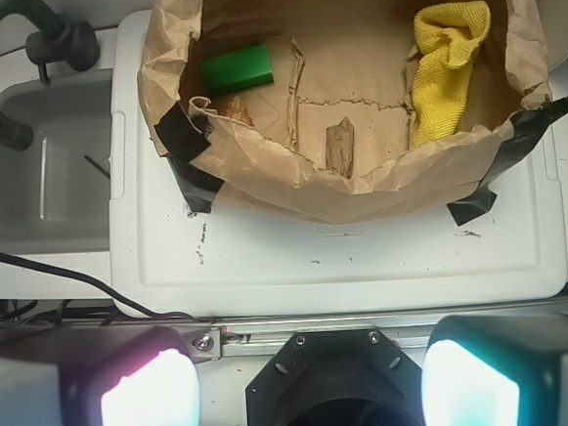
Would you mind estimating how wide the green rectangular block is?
I'd put it at 0.033 m.
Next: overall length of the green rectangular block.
It comes to about 0.060 m.
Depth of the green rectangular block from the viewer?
It's about 0.281 m away.
